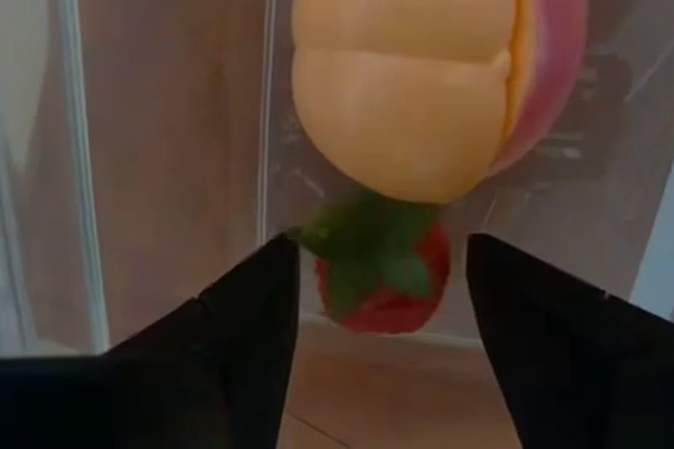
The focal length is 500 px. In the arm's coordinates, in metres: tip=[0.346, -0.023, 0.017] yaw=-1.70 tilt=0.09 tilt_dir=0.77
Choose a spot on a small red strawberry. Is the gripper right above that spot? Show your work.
Small red strawberry: pixel (376, 240)
Where the gripper would land: (387, 262)
Error right in the picture ~ -0.003 m
Error up in the picture ~ 0.006 m
Picture right, in the arm's axes = (cos(yaw), sin(yaw)) = (cos(-1.70), sin(-1.70)) = (-0.129, -0.992)
Picture up, in the arm's axes = (-sin(yaw), cos(yaw)) = (0.992, -0.129)
Move = error right * picture right + error up * picture up = -0.003 * (-0.129, -0.992) + 0.006 * (0.992, -0.129) = (0.006, 0.002) m
Target = tip + move = (0.346, -0.023) + (0.006, 0.002) = (0.352, -0.021) m
Length of the move = sqrt(0.006**2 + 0.002**2) = 0.006 m
Lined up (within 0.02 m)? 0.006 < 0.02, so yes
